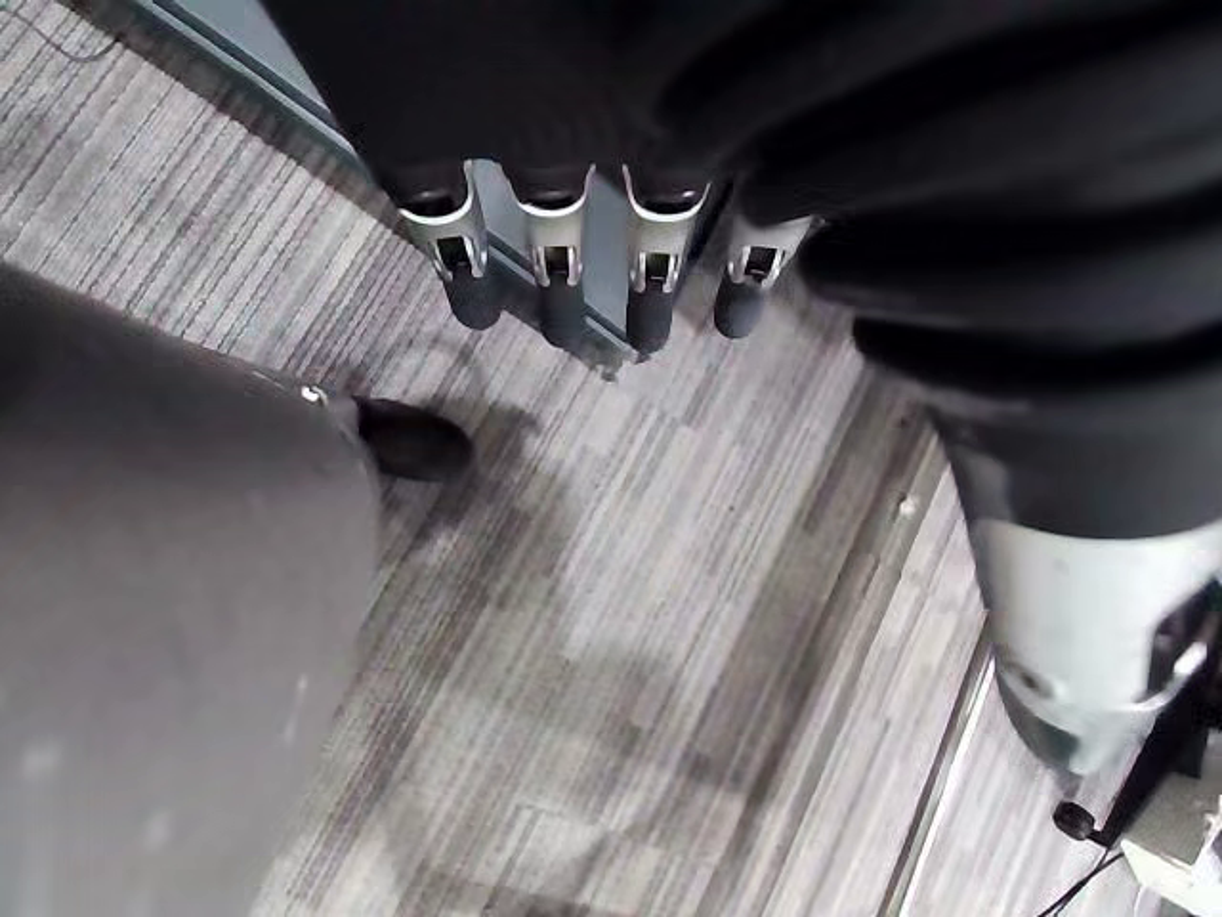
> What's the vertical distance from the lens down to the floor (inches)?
23.6in
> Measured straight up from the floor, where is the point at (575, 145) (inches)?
20.5in
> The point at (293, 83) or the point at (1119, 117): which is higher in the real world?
the point at (1119, 117)
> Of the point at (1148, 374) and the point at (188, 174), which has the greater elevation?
the point at (1148, 374)
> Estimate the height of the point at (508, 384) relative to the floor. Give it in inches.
0.0in
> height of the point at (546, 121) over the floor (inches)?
20.6in
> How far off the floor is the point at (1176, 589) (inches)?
21.9in
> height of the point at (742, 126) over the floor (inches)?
21.4in
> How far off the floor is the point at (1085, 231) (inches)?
22.3in
